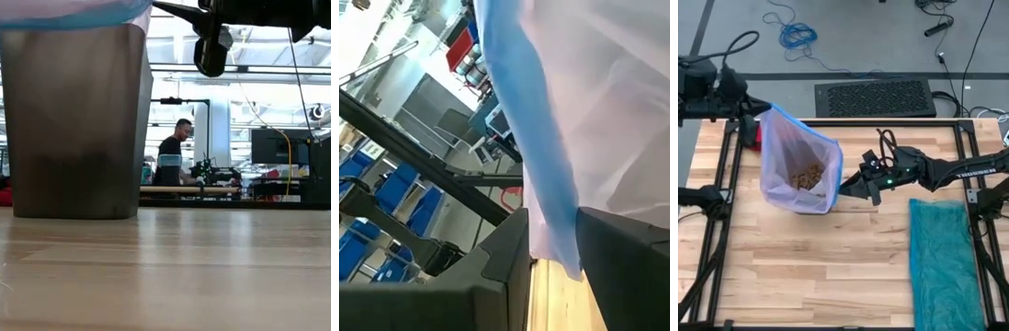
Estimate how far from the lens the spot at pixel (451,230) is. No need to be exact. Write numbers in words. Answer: Three hundred ninety-three centimetres.
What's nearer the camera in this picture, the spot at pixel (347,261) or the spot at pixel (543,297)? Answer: The spot at pixel (543,297).
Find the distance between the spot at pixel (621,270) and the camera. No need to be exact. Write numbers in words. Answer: Seven centimetres.
